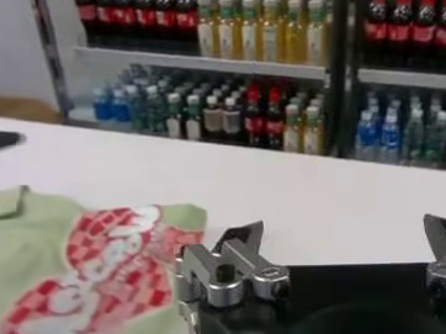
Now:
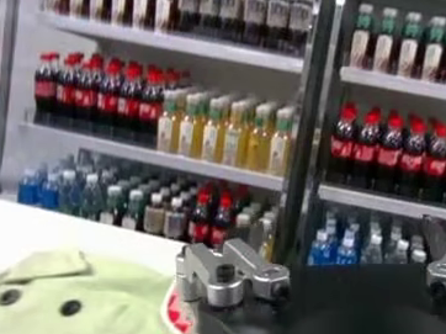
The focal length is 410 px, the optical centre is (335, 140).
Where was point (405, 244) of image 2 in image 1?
[445, 114]
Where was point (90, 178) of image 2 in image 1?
[150, 89]
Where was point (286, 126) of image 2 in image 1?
[319, 16]
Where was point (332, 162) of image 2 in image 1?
[368, 45]
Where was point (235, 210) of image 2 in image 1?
[284, 101]
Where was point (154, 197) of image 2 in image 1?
[209, 100]
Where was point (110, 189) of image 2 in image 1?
[169, 96]
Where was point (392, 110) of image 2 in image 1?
out of view
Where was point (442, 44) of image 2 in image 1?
out of view
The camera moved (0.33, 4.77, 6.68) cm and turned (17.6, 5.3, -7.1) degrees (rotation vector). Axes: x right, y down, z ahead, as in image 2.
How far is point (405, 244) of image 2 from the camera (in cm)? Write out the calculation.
Match in image 1: (445, 114)
Lens distortion: small
Without the rotation = (445, 114) rotated by (-17.6, -5.3, 7.1) degrees = (402, 253)
Disparity in y = 253 - 244 = 9 px, too small to triangulate
Depth by eye ~ 123.2 cm
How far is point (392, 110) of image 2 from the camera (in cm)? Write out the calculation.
Match in image 1: out of view, so can't triangulate
Depth by eye ~ 149.8 cm
